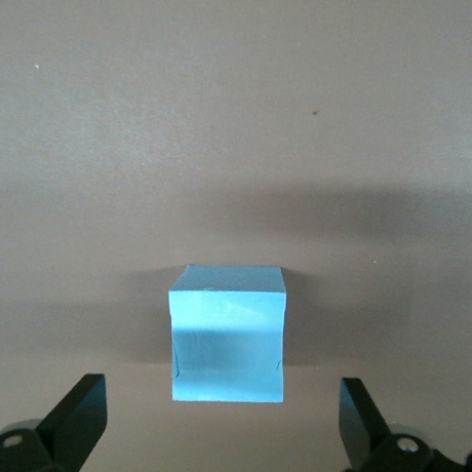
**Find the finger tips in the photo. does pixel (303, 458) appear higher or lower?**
Lower.

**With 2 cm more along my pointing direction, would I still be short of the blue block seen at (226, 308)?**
Yes.

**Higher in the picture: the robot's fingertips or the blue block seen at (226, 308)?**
The blue block seen at (226, 308).

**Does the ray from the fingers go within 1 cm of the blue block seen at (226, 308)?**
No.

